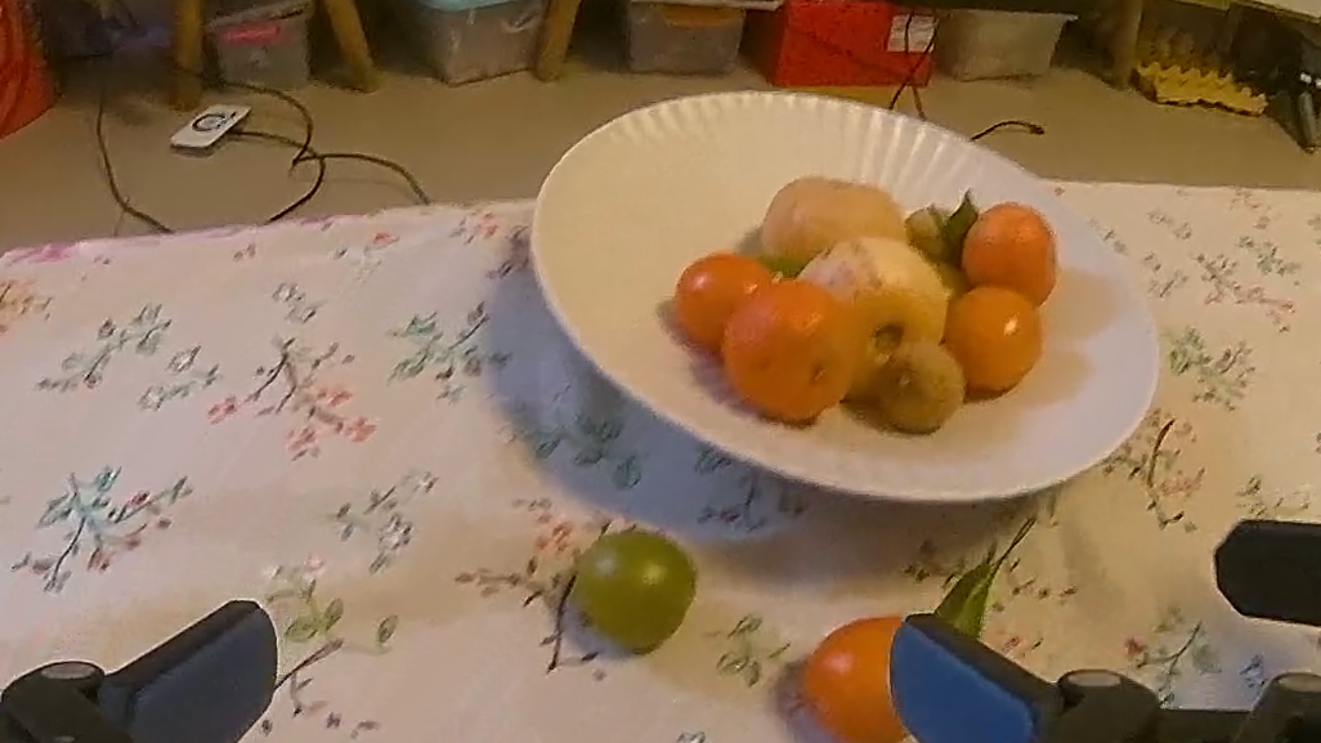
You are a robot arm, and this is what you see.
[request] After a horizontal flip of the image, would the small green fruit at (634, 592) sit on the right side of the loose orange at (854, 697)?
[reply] Yes
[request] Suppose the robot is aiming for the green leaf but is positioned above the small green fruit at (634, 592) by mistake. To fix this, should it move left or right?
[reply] Right
